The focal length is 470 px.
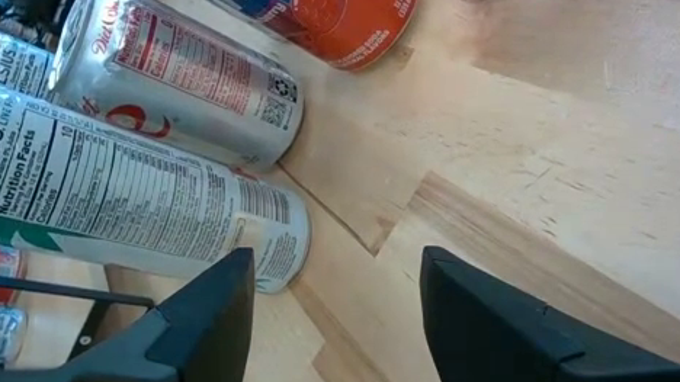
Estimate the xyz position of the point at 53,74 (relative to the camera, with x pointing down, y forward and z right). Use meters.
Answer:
(-0.057, 0.220, -0.140)

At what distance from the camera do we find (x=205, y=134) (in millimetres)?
242

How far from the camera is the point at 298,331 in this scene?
0.231 m

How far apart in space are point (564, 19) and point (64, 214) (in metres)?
0.193

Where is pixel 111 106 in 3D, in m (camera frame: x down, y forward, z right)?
(-0.039, 0.212, -0.107)

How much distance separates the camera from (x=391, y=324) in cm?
19.4

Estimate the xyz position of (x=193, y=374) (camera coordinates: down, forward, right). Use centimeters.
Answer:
(2.6, 6.4, -2.0)

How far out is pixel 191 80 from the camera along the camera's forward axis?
22.3 centimetres

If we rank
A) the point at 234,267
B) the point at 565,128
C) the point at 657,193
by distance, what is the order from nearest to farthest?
1. the point at 234,267
2. the point at 657,193
3. the point at 565,128

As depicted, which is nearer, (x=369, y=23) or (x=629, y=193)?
(x=629, y=193)

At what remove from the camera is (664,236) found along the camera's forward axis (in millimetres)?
137

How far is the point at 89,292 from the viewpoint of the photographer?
1.027 ft

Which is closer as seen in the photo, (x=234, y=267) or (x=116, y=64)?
(x=234, y=267)

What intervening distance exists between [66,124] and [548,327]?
16.9 centimetres

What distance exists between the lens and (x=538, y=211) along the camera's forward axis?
0.164 metres

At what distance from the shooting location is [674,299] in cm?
13.2

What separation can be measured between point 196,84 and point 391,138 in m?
0.097

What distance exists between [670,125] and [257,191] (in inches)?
6.22

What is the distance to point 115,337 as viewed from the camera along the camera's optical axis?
0.064 meters

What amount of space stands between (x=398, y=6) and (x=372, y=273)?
0.121m

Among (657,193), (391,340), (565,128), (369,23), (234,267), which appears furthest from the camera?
(369,23)

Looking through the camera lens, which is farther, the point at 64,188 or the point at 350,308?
the point at 350,308
